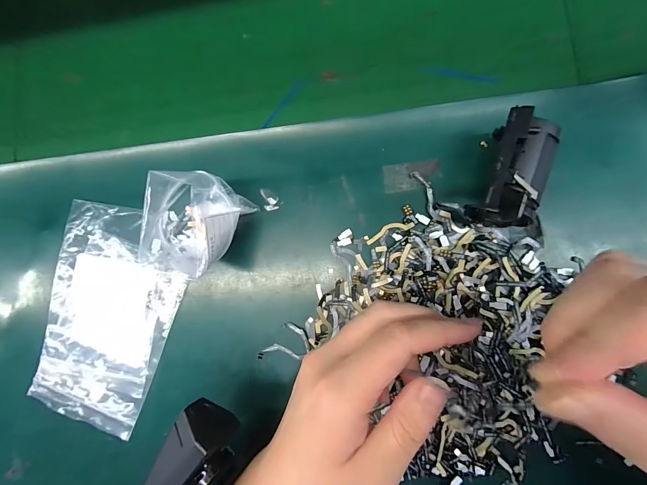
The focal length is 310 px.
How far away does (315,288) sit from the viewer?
24.2 centimetres

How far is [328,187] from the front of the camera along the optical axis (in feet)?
0.809

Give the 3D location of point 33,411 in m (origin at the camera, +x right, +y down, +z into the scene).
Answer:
(-0.247, 0.144, 0.261)

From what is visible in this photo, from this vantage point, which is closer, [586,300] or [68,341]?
[586,300]

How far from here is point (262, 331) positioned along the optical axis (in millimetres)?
245

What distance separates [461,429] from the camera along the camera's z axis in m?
0.214

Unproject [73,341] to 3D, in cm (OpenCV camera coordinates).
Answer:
(-21.0, 8.3, 25.7)

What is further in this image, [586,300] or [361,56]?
[361,56]

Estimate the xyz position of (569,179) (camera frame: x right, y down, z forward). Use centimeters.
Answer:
(18.1, -4.6, 22.5)

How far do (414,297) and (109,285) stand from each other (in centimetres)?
24.8

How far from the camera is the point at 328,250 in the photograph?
9.57 inches

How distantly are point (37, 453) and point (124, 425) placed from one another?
86 millimetres

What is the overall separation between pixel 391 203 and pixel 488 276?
89mm

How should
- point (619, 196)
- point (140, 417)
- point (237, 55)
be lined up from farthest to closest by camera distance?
1. point (237, 55)
2. point (140, 417)
3. point (619, 196)

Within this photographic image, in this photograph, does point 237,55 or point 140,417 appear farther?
point 237,55

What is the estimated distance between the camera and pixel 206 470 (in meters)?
0.166

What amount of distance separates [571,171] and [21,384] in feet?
1.564

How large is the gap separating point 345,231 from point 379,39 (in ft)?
0.582

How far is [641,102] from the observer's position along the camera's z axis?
22.5cm

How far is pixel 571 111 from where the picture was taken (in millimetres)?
230

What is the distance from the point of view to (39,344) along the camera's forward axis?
26.4cm

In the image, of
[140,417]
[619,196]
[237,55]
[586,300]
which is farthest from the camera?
[237,55]

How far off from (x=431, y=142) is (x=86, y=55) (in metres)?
0.316
